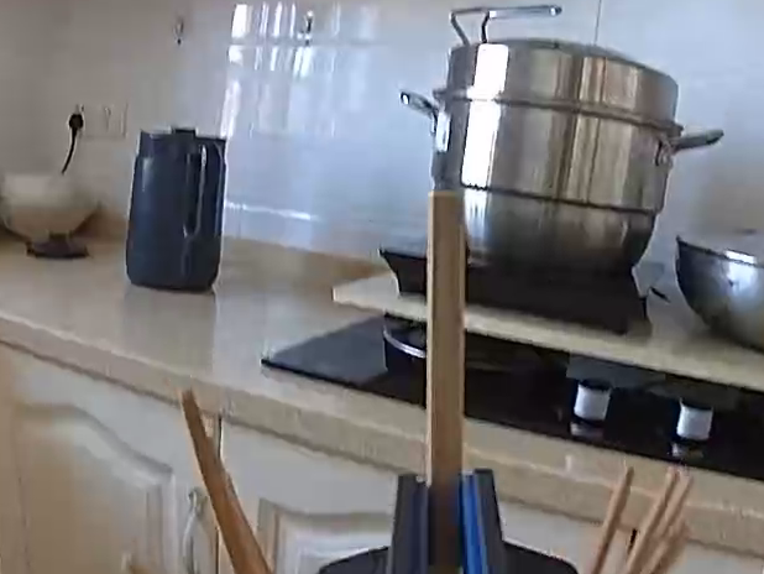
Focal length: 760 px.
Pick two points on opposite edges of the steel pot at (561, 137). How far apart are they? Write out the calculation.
Actual size ≈ 28.0 cm
Edge pixels: (445, 84), (654, 220)
Size in the image = √((654 − 445)² + (220 − 84)²) = 249 px
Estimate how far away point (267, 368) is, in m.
0.773
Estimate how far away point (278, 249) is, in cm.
133.4
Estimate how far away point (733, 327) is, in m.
0.748
